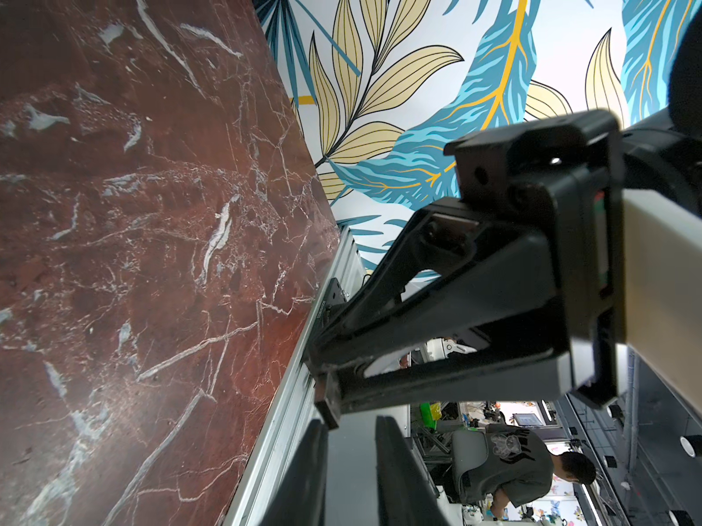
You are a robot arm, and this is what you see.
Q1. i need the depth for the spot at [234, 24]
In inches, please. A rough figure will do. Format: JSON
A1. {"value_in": 18}

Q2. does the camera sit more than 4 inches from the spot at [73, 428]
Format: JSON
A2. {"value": true}

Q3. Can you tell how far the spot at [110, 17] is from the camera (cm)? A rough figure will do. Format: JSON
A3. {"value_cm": 26}

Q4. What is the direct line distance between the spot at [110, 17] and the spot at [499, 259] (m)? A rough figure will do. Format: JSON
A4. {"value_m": 0.36}

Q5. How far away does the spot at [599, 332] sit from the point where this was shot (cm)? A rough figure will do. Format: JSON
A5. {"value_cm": 10}

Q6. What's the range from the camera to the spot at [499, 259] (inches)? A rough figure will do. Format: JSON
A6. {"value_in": 3}

